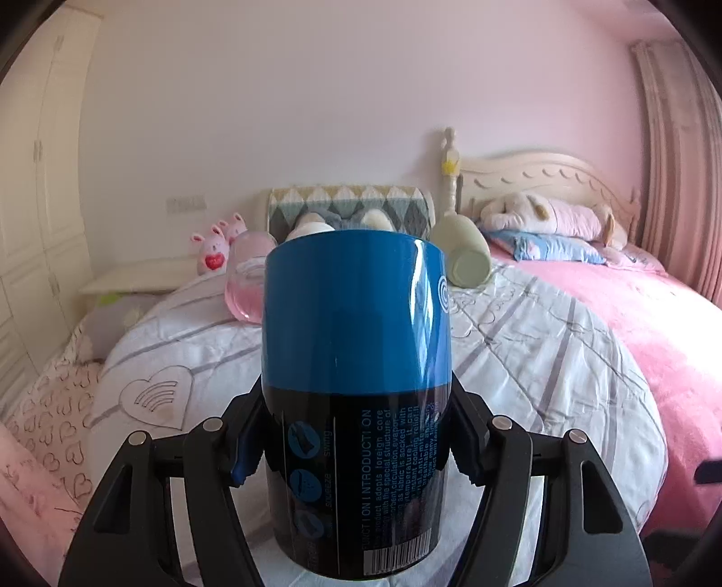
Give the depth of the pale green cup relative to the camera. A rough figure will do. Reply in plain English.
Roughly 31 cm.
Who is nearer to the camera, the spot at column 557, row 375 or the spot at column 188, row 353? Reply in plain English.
The spot at column 557, row 375 is closest.
